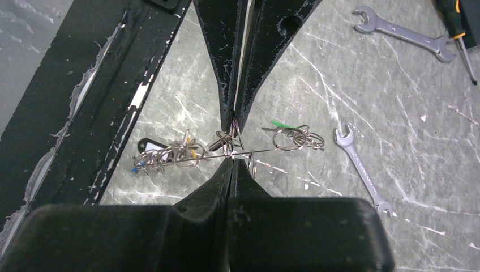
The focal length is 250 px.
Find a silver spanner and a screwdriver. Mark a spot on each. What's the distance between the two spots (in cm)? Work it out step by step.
Silver spanner: at (344, 141), depth ≈ 38.2 cm
Screwdriver: at (449, 13), depth ≈ 44.2 cm
Gap in the image plane ≈ 31.5 cm
Depth gap = 44.2 - 38.2 = 6.0 cm
Total distance = √(gap in the image plane² + depth gap²) = √(31.5² + 6.0²) = 32.1 cm
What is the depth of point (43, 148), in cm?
27.8
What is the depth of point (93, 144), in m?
0.294
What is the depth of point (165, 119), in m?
0.319
